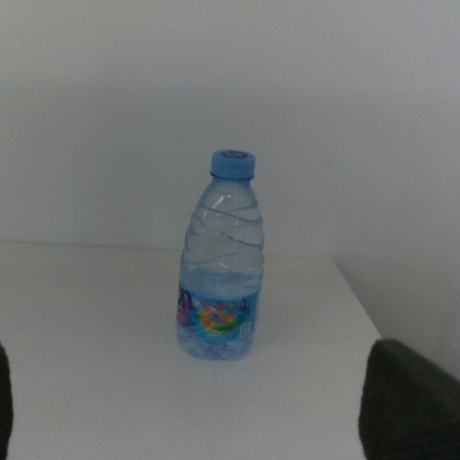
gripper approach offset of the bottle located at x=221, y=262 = 30.1 cm
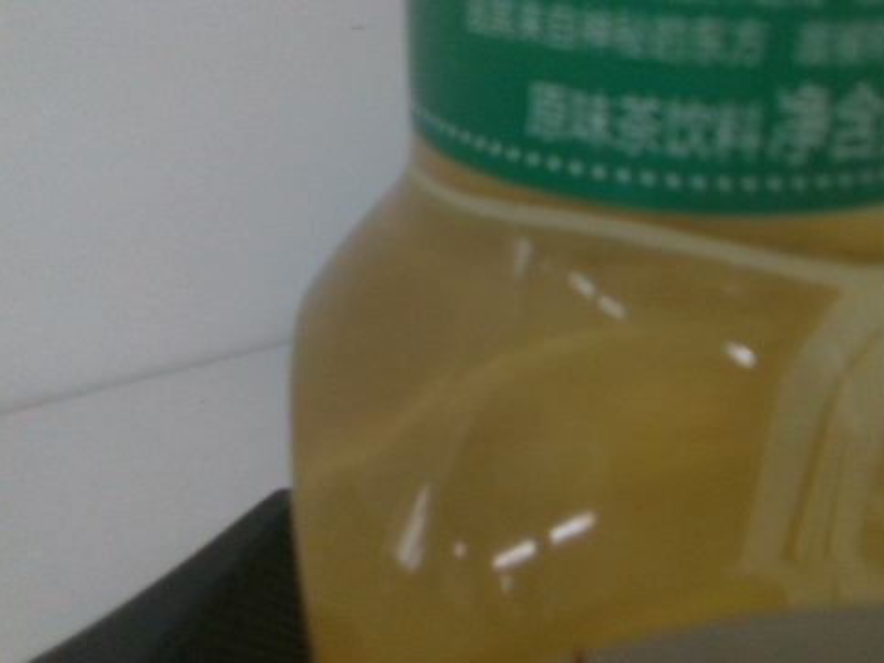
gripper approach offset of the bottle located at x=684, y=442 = 12.8 cm
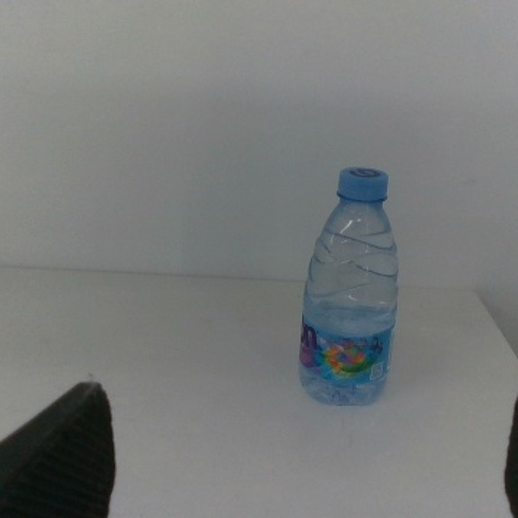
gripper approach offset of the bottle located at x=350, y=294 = 30.1 cm
